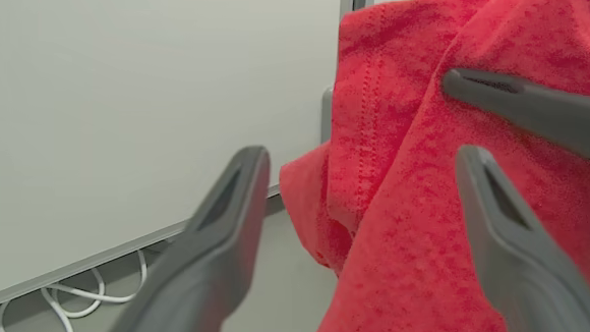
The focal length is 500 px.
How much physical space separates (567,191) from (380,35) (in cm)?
8.7

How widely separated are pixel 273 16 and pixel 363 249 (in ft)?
1.88

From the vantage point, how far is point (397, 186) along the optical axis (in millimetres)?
177

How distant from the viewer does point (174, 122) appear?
0.70 m

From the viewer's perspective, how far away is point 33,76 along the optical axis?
0.58 meters

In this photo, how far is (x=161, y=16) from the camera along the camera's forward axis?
2.029 feet

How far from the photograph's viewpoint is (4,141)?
59.9 centimetres

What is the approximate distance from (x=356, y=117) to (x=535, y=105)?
6.8 centimetres

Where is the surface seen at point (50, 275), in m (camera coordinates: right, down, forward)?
(-0.319, 0.142, 0.720)

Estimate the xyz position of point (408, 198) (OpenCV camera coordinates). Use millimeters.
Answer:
(40, 11, 175)

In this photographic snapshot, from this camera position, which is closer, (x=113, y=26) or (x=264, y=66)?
(x=113, y=26)

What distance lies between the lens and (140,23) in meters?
0.61

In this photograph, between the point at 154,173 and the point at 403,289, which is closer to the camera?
the point at 403,289

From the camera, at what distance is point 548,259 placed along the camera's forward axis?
6.9 centimetres

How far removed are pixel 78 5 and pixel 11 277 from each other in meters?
0.36

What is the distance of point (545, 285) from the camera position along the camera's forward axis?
6.5 centimetres

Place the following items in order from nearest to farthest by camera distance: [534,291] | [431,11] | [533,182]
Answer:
[534,291], [533,182], [431,11]

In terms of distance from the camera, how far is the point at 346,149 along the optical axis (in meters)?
0.19

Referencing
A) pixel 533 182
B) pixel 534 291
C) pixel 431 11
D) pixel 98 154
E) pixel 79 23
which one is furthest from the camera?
pixel 98 154

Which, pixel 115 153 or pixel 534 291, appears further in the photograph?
pixel 115 153

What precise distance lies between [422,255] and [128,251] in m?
0.67

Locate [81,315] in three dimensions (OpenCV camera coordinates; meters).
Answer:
(-0.292, 0.205, 0.756)

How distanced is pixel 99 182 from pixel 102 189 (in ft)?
0.04
